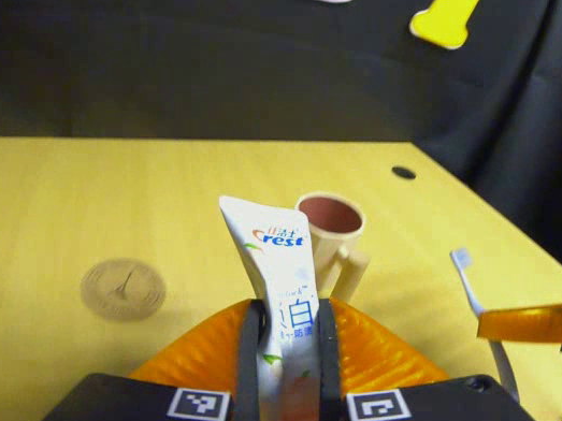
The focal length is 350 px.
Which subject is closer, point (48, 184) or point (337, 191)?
point (48, 184)

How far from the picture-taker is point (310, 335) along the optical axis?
125 millimetres

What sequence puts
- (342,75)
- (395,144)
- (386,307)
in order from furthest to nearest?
(395,144) → (342,75) → (386,307)

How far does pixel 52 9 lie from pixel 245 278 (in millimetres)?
461

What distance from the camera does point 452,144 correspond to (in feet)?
2.469

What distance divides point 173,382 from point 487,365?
371mm

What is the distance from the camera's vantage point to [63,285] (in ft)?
1.000

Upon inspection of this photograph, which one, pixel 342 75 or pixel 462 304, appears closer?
pixel 462 304

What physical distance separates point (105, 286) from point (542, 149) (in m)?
0.935

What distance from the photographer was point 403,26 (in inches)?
18.69

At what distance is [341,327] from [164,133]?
508 mm

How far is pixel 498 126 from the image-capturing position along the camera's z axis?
0.728 metres

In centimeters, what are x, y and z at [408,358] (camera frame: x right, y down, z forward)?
(3.9, 5.6, 9.6)

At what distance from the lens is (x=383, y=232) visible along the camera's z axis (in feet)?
1.646

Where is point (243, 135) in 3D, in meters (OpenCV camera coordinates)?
(-0.067, -0.147, 0.588)

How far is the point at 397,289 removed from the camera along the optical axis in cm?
41.1

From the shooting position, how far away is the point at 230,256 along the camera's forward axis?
1.319ft

